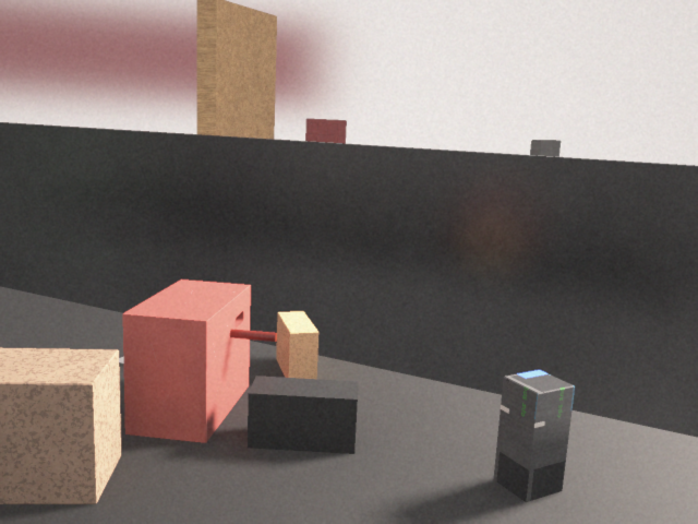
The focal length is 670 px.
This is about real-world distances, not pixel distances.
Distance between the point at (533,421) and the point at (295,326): 285 mm
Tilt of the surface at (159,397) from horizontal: 90 deg
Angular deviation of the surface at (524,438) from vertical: 0 deg
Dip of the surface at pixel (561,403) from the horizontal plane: 90 deg
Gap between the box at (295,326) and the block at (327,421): 98 mm
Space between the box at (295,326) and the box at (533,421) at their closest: 227 mm
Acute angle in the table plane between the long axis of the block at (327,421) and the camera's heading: 89 deg
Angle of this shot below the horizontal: 12 deg
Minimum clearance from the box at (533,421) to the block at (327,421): 109 mm
